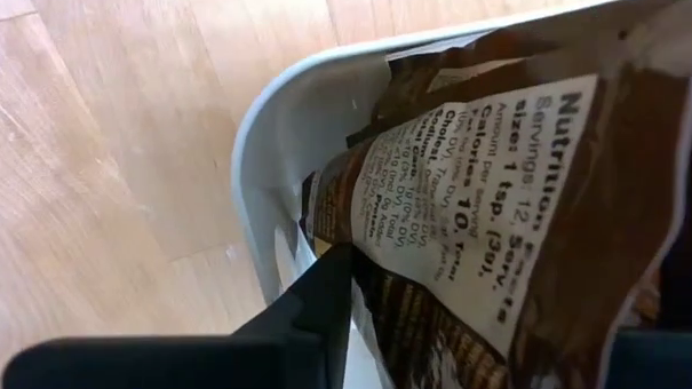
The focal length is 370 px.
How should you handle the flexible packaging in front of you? Grip it gently but securely, because it can crumple, slip or tear if squeezed or pulled too hard.
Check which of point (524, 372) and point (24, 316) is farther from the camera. Point (24, 316).
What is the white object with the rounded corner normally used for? It is normally used for holding or storing things.
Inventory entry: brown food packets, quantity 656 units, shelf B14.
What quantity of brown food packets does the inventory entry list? 656 units
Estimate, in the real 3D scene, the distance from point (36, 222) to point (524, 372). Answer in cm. Somewhere around 17.0 cm.
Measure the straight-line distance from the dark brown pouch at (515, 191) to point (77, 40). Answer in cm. Looks like 14.5 cm.
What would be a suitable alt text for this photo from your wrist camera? A brown food packet with a nutrition label sits in a white container on a light wooden surface.
